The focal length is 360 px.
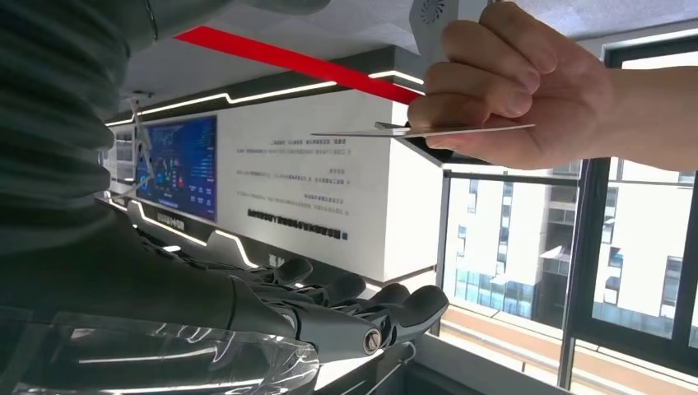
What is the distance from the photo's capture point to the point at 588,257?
116.83 inches

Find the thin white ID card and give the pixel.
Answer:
(397, 133)
